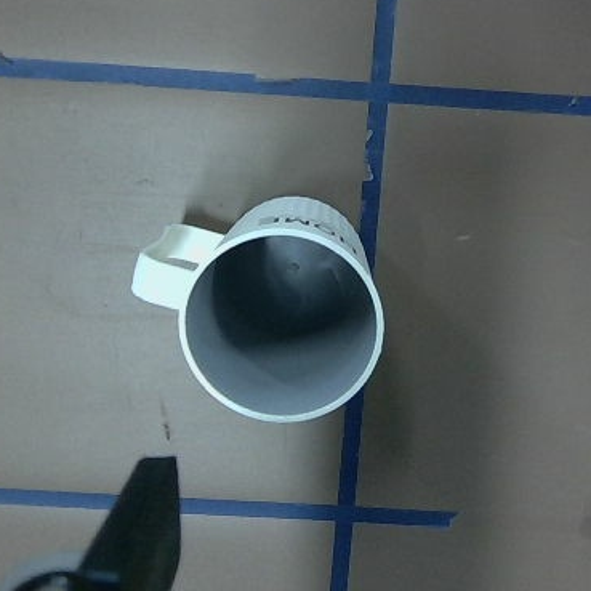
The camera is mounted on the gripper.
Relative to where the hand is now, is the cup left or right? left
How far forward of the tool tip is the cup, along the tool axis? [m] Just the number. 0.212
